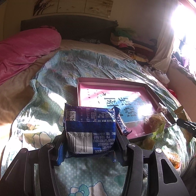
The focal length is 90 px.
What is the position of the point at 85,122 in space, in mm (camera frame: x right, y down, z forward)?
(-12, 25, 89)

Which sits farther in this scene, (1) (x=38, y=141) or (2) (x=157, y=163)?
(1) (x=38, y=141)

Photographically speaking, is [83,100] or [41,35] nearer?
[83,100]

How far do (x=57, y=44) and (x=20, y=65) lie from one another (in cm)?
51.8

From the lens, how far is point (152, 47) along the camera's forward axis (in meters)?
1.493

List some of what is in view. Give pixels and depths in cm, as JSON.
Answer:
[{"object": "blue snack packet", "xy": [90, 128], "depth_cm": 8.7}, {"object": "pink box", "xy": [81, 92], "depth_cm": 28.0}]

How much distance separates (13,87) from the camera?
0.245 metres

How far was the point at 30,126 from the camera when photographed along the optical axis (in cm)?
15.4

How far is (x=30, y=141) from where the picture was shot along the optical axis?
5.28 inches

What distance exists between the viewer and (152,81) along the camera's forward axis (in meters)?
0.530

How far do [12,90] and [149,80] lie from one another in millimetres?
729

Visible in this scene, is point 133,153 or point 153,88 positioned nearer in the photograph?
point 133,153

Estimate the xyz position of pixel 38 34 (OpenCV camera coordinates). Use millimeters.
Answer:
(-434, -495, 466)

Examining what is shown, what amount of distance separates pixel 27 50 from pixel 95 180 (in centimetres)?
64.6

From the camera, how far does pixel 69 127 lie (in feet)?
0.274

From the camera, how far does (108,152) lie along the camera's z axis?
8.2 centimetres

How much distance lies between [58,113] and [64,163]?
4.70 inches

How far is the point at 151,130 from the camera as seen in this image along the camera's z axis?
210 millimetres
